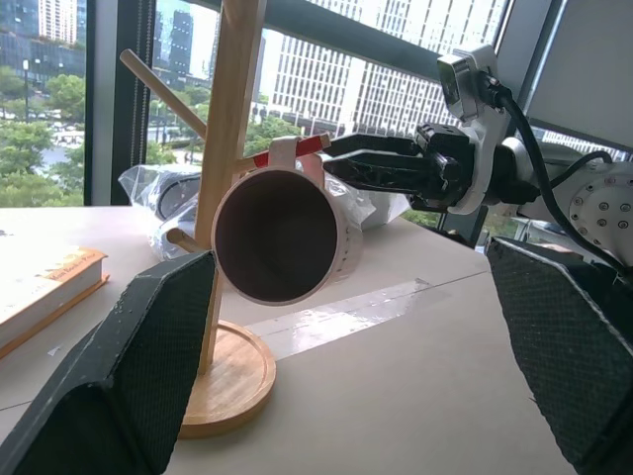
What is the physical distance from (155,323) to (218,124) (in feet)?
0.546

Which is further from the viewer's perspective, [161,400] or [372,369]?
[372,369]

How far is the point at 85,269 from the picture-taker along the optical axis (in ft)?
1.221

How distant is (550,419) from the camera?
0.075 meters

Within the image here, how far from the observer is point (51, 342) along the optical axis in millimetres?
315

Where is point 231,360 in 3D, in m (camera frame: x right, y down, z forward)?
(-0.069, 0.099, 0.318)

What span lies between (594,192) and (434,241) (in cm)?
56.8

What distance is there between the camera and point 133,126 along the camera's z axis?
0.732 m

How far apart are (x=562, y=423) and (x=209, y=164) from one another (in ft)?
0.649

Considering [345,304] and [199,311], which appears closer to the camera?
[199,311]

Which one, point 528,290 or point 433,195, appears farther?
point 433,195

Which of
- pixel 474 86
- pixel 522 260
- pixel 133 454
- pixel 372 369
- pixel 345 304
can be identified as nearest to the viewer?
pixel 133 454

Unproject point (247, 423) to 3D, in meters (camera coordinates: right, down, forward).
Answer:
(-0.050, 0.132, 0.279)

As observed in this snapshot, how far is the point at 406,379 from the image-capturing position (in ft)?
1.215

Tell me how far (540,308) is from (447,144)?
221mm

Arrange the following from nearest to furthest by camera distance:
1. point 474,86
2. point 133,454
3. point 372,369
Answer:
point 133,454, point 474,86, point 372,369

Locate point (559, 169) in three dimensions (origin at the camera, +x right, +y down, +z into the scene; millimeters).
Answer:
(181, -52, 289)

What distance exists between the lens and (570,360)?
2.63 inches

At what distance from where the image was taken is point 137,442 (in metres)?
0.061

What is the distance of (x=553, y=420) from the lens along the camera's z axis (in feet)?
0.242

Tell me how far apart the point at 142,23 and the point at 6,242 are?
1.923ft

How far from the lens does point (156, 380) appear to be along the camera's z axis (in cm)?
6.7

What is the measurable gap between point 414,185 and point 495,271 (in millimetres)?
168
